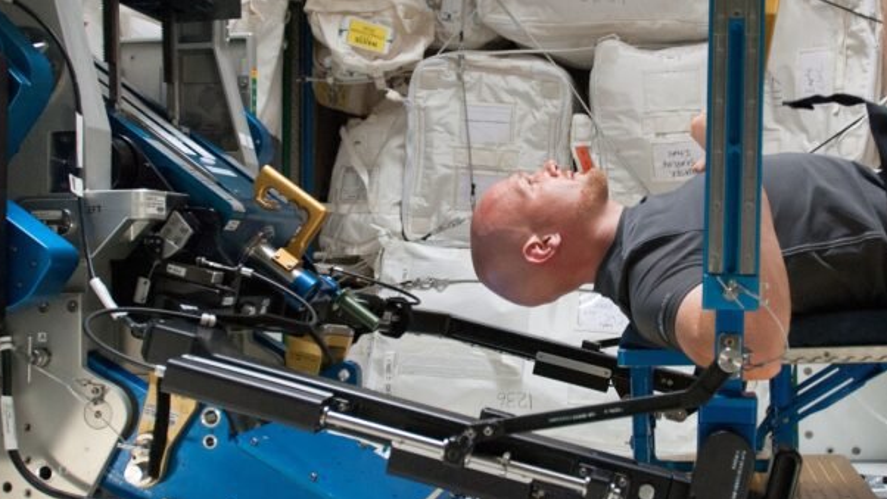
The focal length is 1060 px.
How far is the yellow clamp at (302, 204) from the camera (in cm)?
265.8
